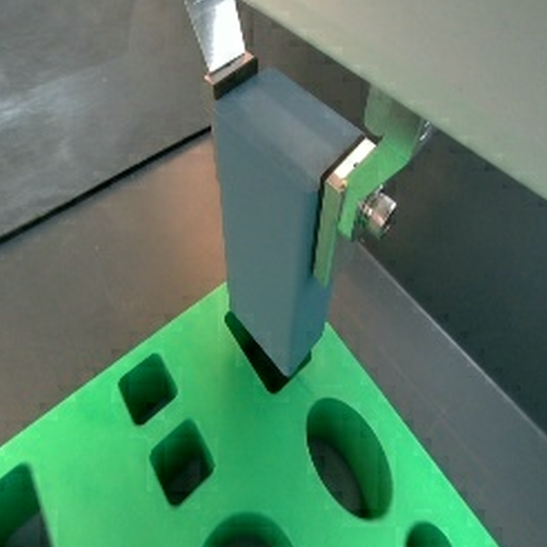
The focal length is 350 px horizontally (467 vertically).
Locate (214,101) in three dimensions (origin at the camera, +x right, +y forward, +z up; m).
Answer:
(-0.021, 0.123, 0.046)

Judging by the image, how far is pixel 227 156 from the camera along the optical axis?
5.12 inches

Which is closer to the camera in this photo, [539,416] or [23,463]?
[23,463]

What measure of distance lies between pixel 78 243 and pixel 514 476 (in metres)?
0.37

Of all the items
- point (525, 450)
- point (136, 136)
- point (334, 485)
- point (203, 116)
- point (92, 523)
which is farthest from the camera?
point (203, 116)

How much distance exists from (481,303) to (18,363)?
351 mm

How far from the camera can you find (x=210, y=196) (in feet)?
1.15

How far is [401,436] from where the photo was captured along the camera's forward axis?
0.657 ft

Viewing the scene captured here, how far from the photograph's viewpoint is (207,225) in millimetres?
330

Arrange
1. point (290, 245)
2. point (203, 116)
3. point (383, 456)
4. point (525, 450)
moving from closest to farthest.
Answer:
point (290, 245) < point (383, 456) < point (525, 450) < point (203, 116)

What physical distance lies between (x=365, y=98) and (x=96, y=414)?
270mm

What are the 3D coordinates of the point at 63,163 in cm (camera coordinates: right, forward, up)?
(-19.7, 31.9, 7.8)

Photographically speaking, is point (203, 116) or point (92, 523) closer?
point (92, 523)

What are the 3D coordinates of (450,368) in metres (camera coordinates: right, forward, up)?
(0.143, 0.283, -0.058)

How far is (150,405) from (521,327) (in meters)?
0.27

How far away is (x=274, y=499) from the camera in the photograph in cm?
17.8

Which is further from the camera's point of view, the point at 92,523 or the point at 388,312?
the point at 388,312

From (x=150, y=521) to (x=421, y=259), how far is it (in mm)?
249

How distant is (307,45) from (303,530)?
30.0 cm

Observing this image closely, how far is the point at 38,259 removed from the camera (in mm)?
292

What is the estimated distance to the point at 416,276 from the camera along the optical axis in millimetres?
305

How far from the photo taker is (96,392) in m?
0.19

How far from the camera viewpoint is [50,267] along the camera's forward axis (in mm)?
290
